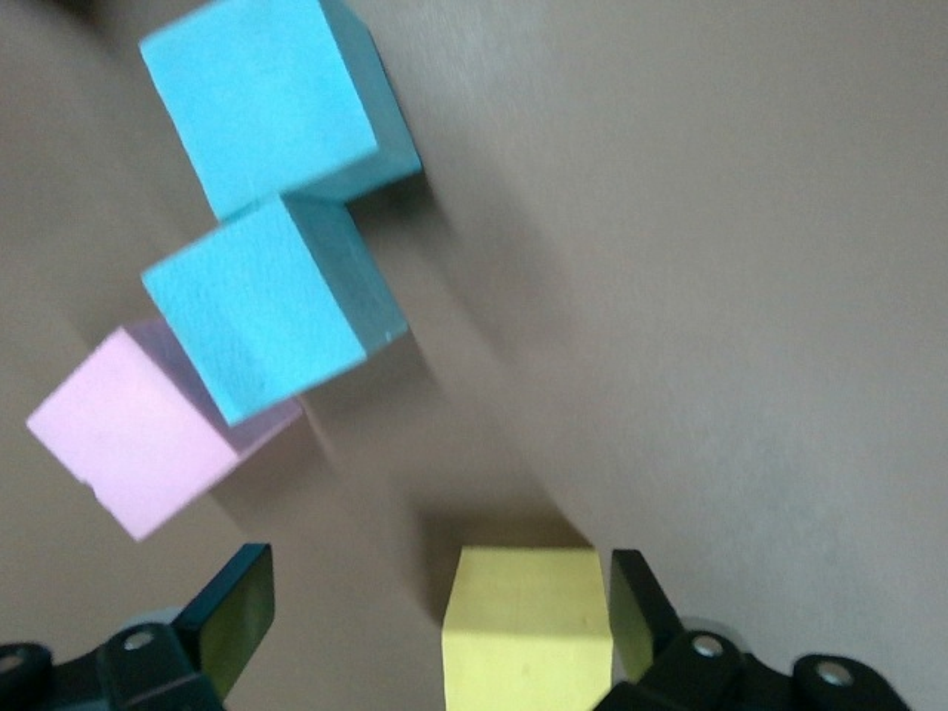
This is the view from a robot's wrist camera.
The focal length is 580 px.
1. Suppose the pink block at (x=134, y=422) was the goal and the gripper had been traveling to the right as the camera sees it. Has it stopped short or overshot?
Overshot.
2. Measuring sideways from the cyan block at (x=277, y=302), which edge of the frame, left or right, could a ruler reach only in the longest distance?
Right.
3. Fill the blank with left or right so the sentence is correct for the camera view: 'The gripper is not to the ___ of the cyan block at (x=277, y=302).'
Left.
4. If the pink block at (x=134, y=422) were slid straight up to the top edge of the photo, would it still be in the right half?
No.
